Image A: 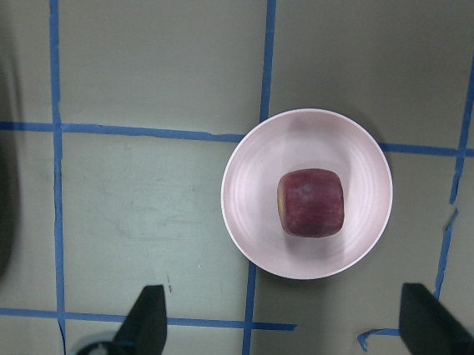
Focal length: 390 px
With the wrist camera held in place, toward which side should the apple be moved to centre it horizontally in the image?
left
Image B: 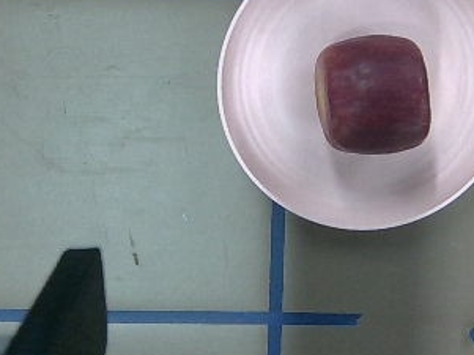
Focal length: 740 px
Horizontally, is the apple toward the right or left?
right
